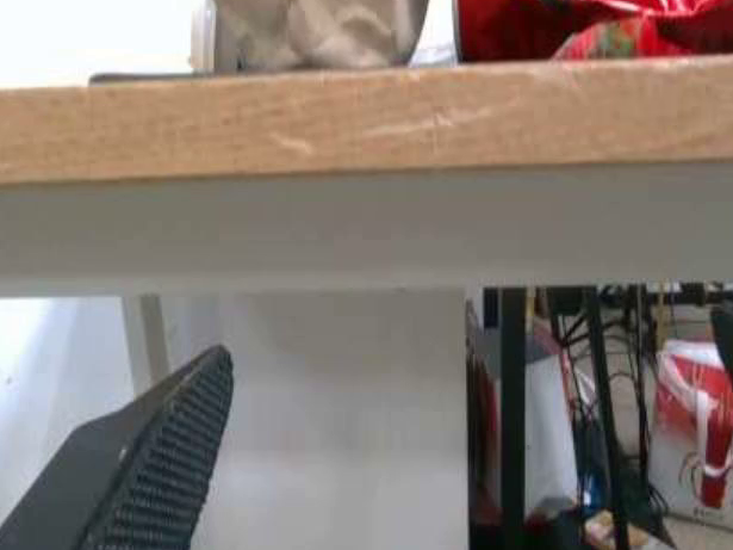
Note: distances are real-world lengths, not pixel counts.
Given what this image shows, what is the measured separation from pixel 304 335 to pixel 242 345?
0.092 meters

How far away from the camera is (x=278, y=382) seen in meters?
0.878

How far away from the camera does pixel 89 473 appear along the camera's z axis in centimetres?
8.4

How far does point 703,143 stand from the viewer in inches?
5.77

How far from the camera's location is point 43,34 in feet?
2.804

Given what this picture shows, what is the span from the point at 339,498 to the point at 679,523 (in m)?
0.866

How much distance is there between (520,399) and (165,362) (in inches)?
21.94

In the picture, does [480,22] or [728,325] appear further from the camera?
[480,22]

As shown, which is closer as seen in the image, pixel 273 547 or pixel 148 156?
pixel 148 156

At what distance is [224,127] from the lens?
0.165 meters

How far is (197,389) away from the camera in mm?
102

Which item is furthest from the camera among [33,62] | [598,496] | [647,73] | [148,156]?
[598,496]

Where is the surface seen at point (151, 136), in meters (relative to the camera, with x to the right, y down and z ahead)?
(-0.058, -0.028, 0.168)

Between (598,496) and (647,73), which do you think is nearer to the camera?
(647,73)

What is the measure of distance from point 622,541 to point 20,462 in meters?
1.001

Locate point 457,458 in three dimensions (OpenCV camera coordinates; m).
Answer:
(0.140, 0.208, 0.867)

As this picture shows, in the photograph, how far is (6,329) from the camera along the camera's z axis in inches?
36.27

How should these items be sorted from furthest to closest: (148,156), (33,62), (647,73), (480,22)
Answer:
(33,62) > (480,22) > (148,156) > (647,73)

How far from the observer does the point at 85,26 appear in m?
0.845

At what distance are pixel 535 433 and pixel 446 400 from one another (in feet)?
0.990

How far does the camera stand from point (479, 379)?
3.668 ft

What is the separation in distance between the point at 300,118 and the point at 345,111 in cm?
1.2

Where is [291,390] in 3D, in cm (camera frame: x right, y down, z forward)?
(-10.6, 13.0, 87.8)
